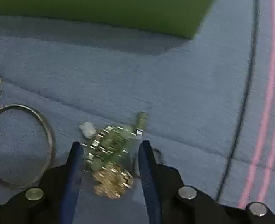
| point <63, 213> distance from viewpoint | 7.1 centimetres |
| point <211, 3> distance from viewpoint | 11.7 centimetres |
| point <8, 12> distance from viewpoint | 15.9 centimetres |
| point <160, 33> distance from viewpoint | 16.6 centimetres |
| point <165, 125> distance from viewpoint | 15.8 centimetres |
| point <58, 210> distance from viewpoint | 7.1 centimetres |
